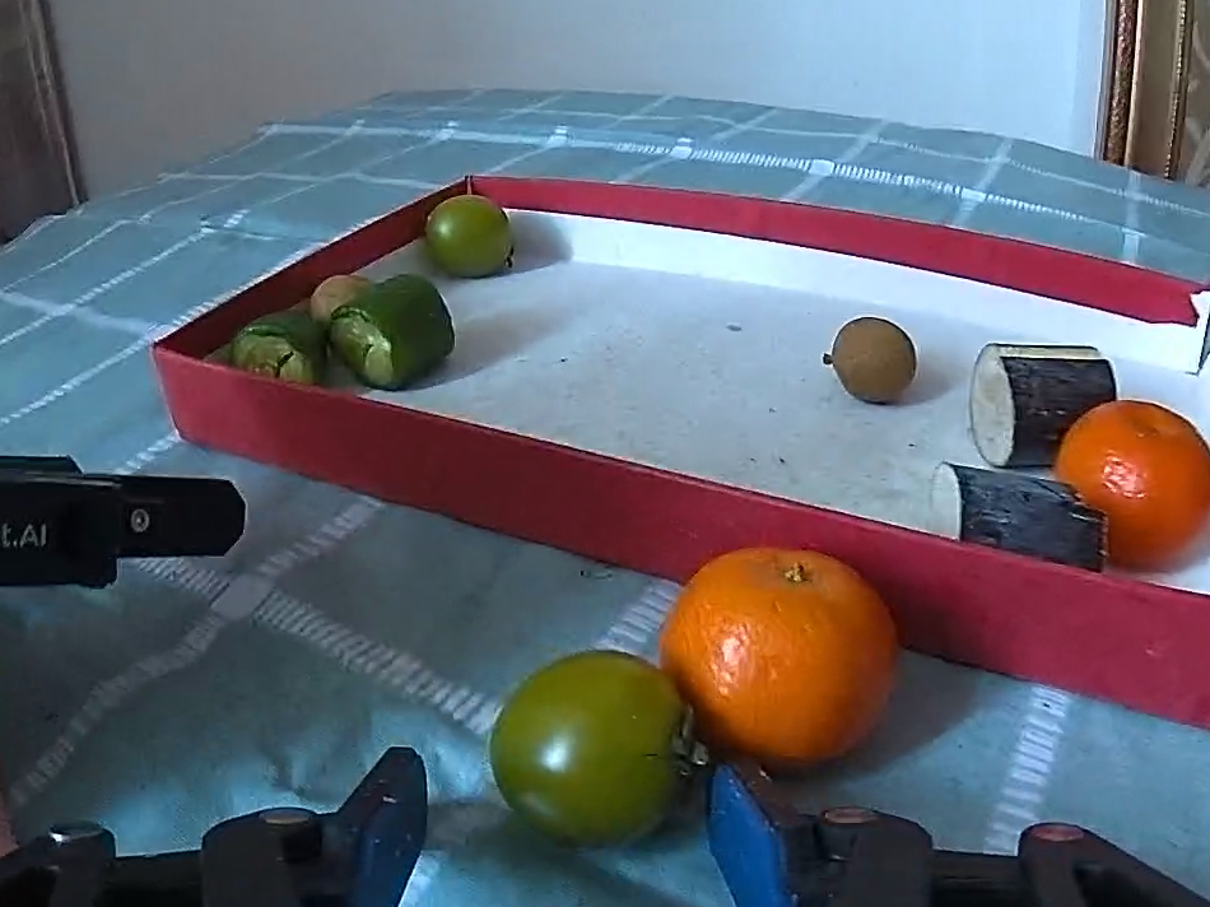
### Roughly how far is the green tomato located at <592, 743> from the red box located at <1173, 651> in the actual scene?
The 3D distance between the green tomato located at <592, 743> and the red box located at <1173, 651> comes to 4.6 in.

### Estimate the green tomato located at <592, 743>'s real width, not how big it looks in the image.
From the image, the width of the green tomato located at <592, 743> is estimated at 1.3 in.

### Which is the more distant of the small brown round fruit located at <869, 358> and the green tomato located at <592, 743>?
In terms of distance to the camera, between the small brown round fruit located at <869, 358> and the green tomato located at <592, 743> the larger belongs to the small brown round fruit.

